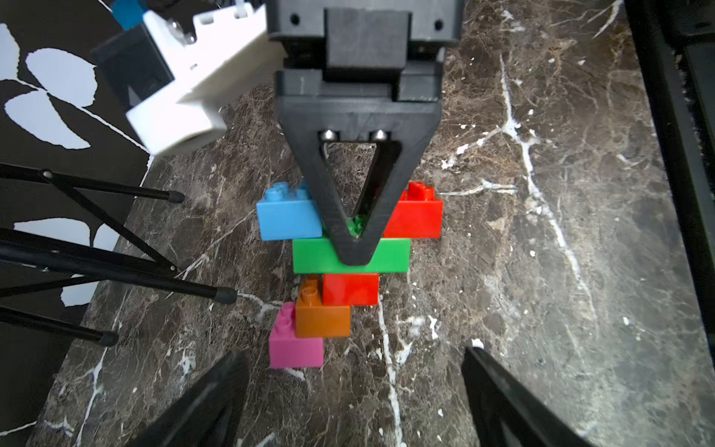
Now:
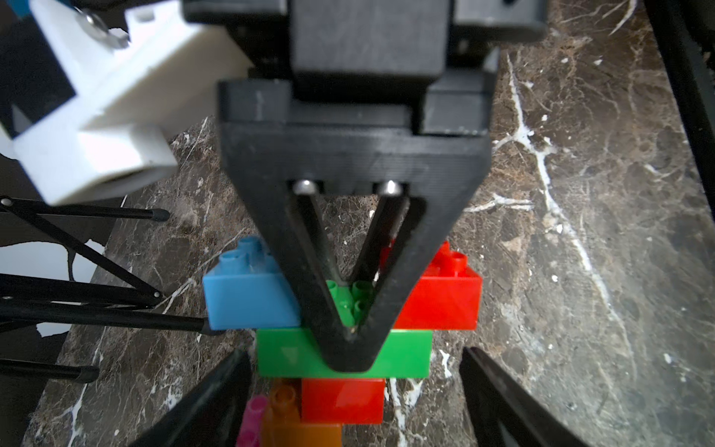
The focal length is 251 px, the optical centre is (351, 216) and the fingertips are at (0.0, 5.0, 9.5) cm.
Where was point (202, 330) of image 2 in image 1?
[216, 298]
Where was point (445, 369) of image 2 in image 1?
[432, 332]
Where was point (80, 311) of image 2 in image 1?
[113, 269]
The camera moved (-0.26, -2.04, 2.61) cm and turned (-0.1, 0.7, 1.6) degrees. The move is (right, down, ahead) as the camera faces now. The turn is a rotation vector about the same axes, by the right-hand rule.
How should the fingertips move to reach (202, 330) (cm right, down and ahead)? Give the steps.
Match in image 1: (216, 298)
Lens distortion: small
With the camera's turn undone = (216, 298) rotated by (0.1, -0.7, -1.6) degrees = (214, 302)
Shift in y = 302 − 330 = -28 px
Pixels from centre = 302 − 216 = 86 px
Depth = (focal length × move down − pixels from centre × move ahead) / shift = (251 × (-2.04) − 86 × 2.61) / (-28) = (-512.04 − 224.46) / (-28) = -736.5 / (-28) = 26.3 cm
Right of the camera ≈ -15.5 cm
Down from the camera ≈ 11.2 cm
Offset = (right, down, depth) − fingertips = (-15.5, 11.2, 26.3) − (0.0, 5.0, 9.5) = (-15.5, 6.2, 16.8) cm
Is that point where the fingertips would close? no
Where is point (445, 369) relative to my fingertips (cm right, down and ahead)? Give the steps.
Match in image 1: (432, 332)
Lens distortion: small
With the camera's turn undone = (432, 332) rotated by (0.1, -0.7, -1.6) degrees = (432, 329)
Shift in y = 329 − 369 = -40 px
Pixels from centre = 329 − 216 = 113 px
Depth = (focal length × move down − pixels from centre × move ahead) / shift = (251 × (-2.04) − 113 × 2.61) / (-40) = (-512.04 − 294.93) / (-40) = -806.97 / (-40) = 20.2 cm
Right of the camera ≈ 7.6 cm
Down from the camera ≈ 11.5 cm
Offset = (right, down, depth) − fingertips = (7.6, 11.5, 20.2) − (0.0, 5.0, 9.5) = (7.6, 6.5, 10.7) cm
Is that point where the fingertips would close? no
